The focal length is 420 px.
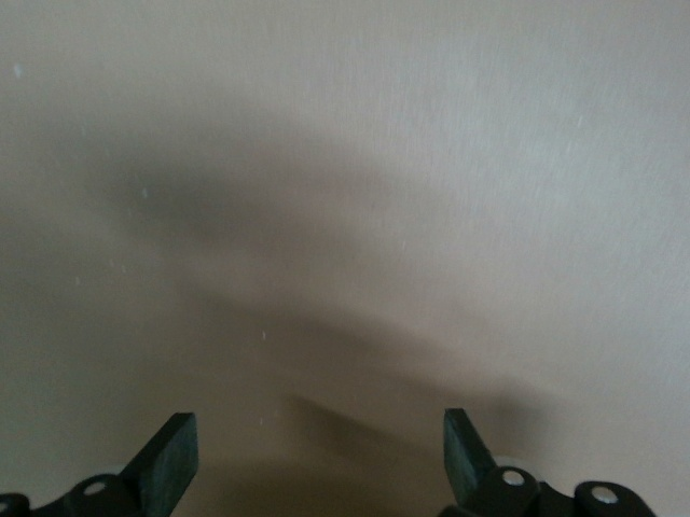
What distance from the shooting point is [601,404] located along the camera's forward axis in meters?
0.187

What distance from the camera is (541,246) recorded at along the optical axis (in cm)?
16.8

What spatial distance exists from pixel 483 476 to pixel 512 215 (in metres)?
0.098

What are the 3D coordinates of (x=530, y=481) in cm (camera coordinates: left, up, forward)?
(-4.5, -5.4, 10.2)

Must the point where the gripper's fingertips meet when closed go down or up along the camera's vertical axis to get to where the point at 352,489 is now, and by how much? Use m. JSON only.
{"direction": "down", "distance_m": 0.049}

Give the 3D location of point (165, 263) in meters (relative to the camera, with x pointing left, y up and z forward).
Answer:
(0.077, 0.000, 0.176)

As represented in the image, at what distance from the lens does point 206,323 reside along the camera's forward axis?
0.183m

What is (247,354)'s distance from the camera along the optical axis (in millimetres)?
186

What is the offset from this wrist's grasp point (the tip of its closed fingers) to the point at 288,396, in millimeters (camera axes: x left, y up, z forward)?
(17, 1, 27)

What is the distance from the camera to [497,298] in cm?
17.5

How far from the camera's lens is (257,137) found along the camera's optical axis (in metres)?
0.160

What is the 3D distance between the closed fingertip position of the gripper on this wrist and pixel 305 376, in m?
0.028

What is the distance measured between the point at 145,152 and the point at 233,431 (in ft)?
0.429

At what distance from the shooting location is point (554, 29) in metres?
0.147

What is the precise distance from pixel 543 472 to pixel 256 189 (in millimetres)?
187

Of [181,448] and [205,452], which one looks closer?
[181,448]

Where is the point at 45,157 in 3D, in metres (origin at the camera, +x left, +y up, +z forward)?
(0.121, 0.042, 0.165)

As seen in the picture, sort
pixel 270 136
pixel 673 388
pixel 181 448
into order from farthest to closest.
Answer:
1. pixel 673 388
2. pixel 270 136
3. pixel 181 448

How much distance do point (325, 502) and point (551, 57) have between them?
219 mm

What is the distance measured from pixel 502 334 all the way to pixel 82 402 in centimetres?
19.6

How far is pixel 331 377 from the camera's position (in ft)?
0.616

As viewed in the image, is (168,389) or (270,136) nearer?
(270,136)

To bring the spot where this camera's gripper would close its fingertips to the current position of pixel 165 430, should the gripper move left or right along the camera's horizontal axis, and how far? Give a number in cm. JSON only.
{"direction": "left", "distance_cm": 4.9}

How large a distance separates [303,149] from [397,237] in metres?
0.051

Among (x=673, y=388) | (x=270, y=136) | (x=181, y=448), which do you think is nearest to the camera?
(x=181, y=448)

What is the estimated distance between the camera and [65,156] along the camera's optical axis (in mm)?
165

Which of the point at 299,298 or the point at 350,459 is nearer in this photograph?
the point at 299,298
